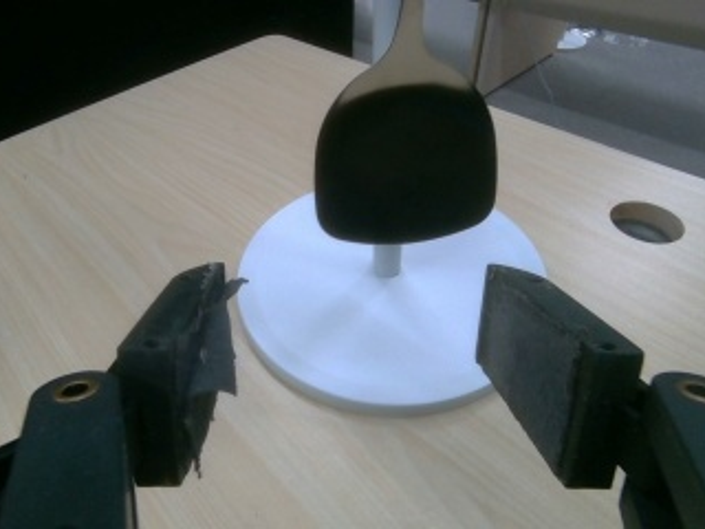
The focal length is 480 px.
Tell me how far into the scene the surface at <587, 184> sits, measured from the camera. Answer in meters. Around 0.415 m.
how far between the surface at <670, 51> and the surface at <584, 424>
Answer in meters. Around 2.746 m.
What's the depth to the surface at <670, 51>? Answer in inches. Around 88.5 in.
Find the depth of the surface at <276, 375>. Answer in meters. Around 0.289 m.
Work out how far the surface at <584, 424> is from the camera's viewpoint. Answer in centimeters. Around 7.6 cm.
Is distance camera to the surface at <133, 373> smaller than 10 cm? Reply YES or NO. YES.
